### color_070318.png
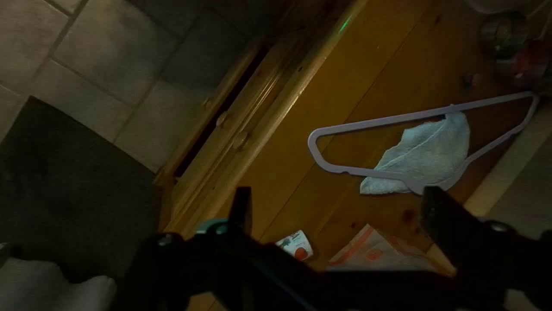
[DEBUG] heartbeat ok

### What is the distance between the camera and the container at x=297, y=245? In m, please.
That's 0.447 m.

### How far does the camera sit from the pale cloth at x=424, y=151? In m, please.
About 0.486 m from the camera.

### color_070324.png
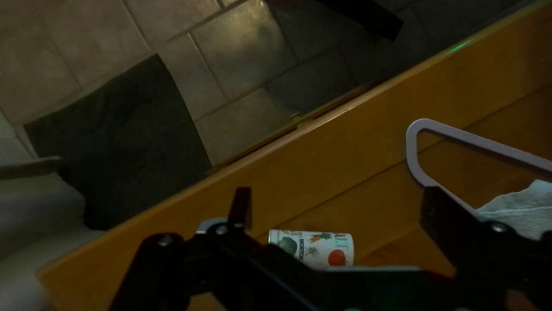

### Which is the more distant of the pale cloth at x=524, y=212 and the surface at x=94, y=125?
It's the surface at x=94, y=125.

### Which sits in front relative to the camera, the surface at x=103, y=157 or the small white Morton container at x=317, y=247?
I'd say the small white Morton container at x=317, y=247.

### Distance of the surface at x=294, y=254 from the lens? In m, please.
Maybe 0.321 m.

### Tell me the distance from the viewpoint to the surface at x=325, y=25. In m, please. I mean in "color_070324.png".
The surface at x=325, y=25 sits about 1.177 m away.

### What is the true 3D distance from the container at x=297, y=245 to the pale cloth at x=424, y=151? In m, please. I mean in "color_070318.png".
Straight line: 0.241 m.

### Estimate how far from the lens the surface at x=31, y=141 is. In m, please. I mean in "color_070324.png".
That's 1.210 m.

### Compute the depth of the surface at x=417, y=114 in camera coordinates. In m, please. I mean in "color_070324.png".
Roughly 0.351 m.

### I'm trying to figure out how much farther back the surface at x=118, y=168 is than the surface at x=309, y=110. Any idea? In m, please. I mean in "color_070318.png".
About 0.757 m.

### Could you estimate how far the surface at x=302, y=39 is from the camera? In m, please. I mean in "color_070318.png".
That's 0.571 m.

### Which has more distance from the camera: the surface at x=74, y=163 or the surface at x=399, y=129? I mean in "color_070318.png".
The surface at x=74, y=163 is the farther one.

